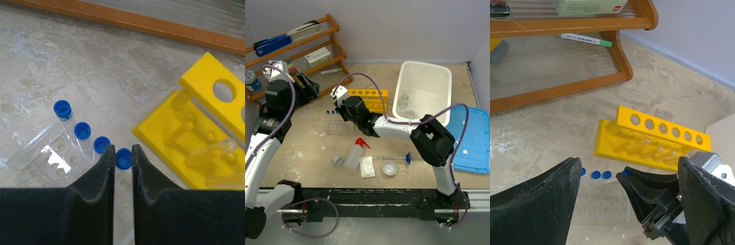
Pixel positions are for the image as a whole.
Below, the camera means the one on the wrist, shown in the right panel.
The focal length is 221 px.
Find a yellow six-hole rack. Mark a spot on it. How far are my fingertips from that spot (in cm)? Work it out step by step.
Where the fingertips would meet: pixel (629, 160), depth ≈ 14.8 cm
Yellow six-hole rack: pixel (650, 138), depth ≈ 43.2 cm
Ahead = object depth - fingertip depth = 43.2 - 14.8 = 28.4 cm
Right of the fingertips ≈ 2.8 cm
Down from the fingertips ≈ 0.2 cm
Distance = sqrt(ahead^2 + right^2 + down^2) = sqrt(28.4^2 + 2.8^2 + 0.2^2) = 28.5 cm
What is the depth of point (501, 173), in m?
0.35
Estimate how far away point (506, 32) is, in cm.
26.0
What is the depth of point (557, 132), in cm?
41.4
